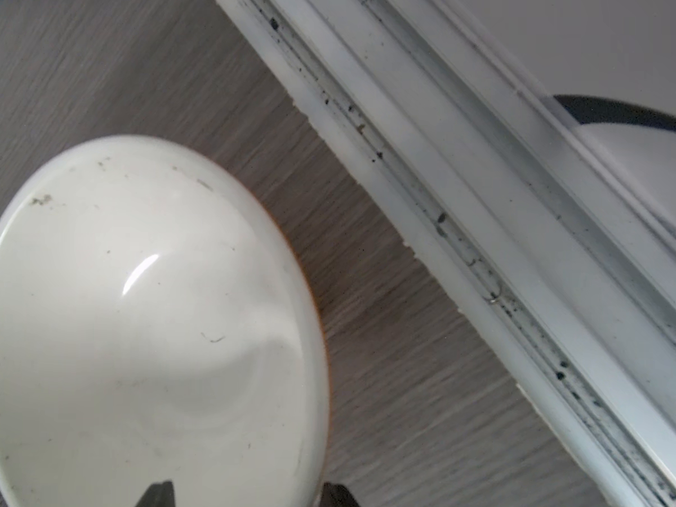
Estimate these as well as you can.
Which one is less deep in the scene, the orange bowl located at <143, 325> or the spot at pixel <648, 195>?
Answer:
Looks like the orange bowl located at <143, 325>.
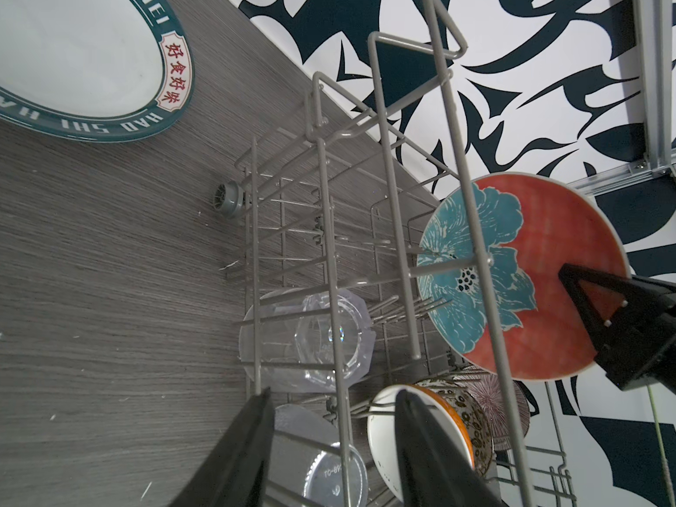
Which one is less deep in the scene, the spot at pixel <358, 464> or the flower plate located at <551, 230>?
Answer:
Looks like the spot at pixel <358, 464>.
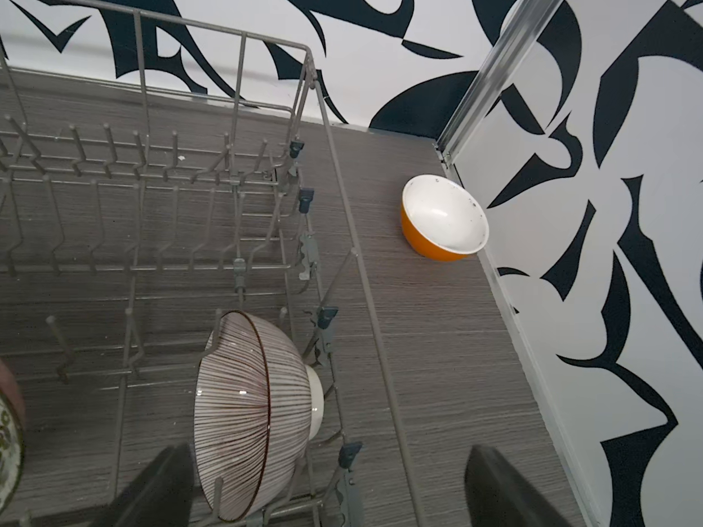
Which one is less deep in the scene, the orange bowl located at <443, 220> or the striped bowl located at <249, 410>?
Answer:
Looks like the striped bowl.
